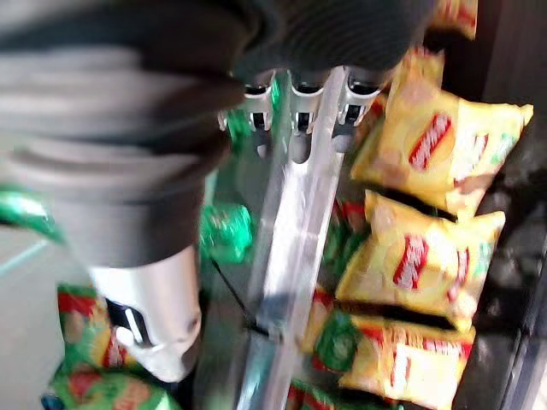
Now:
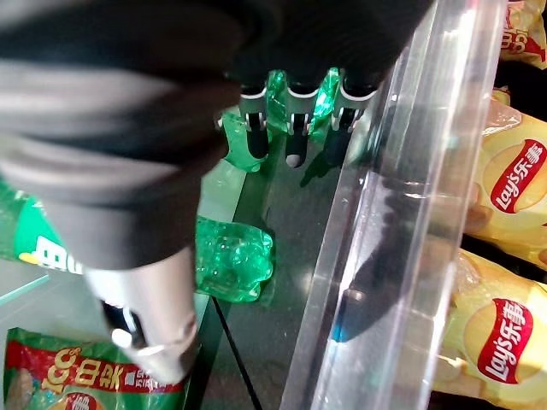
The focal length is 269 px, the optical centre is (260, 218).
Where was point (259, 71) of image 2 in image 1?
on the gripper
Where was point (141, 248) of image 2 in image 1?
on the gripper
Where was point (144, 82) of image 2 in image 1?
on the gripper
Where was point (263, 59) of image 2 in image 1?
on the gripper
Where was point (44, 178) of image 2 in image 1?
on the gripper
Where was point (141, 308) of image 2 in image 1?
on the gripper
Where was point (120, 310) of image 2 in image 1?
on the gripper
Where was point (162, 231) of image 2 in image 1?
on the gripper
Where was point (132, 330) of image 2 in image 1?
on the gripper
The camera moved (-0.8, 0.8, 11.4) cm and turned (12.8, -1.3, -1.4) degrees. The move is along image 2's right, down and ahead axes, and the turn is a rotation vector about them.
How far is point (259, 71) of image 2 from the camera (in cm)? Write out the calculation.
In image 1: it moves with the camera, so can't triangulate
Depth ≈ 8.4 cm
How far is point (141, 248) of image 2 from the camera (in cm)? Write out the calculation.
In image 1: it moves with the camera, so can't triangulate
Depth ≈ 6.0 cm
